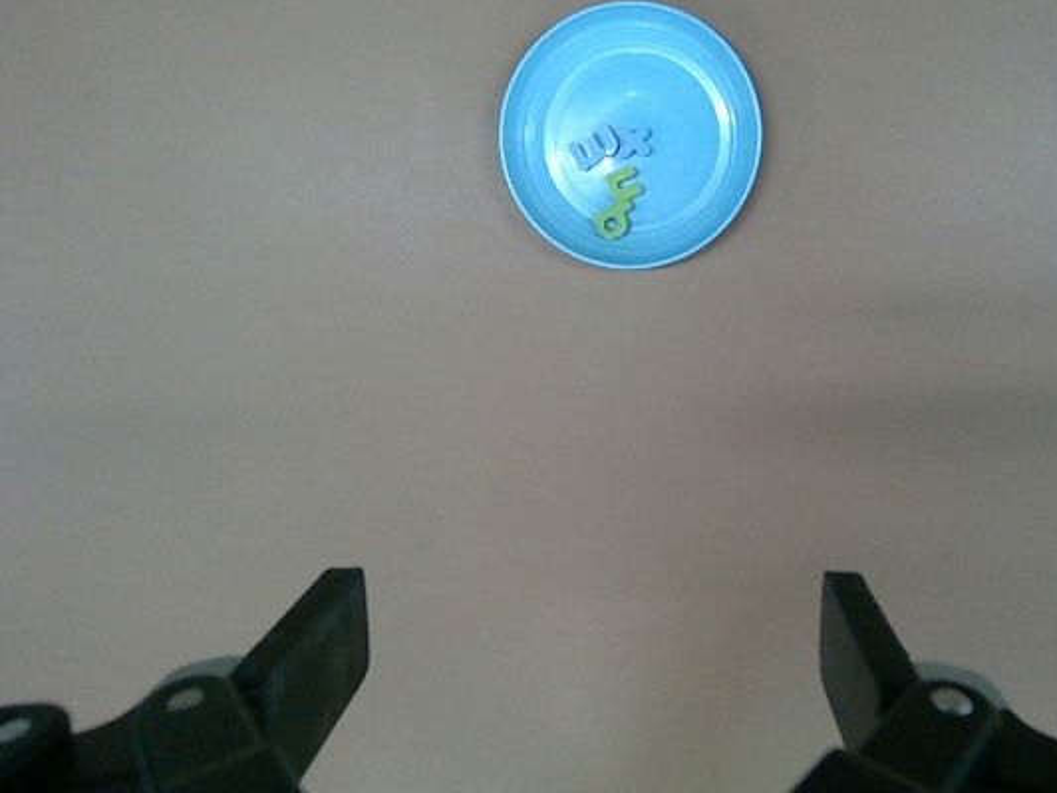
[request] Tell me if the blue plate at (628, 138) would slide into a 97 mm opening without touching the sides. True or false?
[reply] False.
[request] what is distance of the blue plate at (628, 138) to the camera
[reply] Approximately 599 mm.
